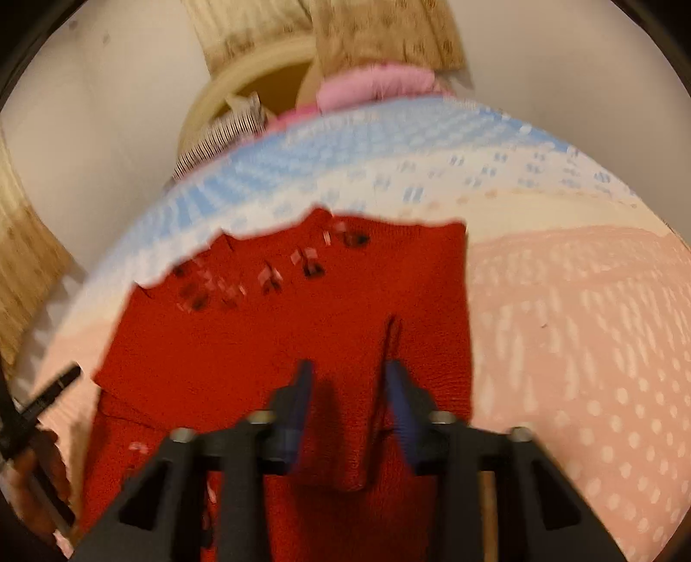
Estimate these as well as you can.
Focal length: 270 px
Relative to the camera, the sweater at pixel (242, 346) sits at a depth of 0.19 m.
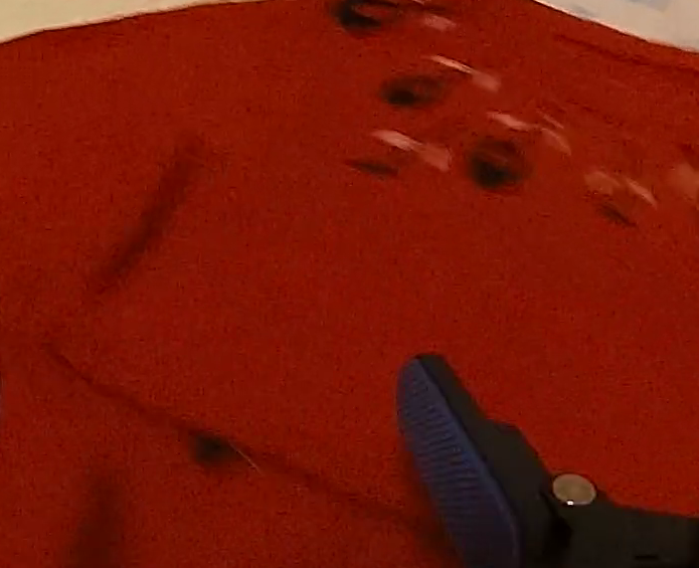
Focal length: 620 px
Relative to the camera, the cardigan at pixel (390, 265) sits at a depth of 0.20 m.
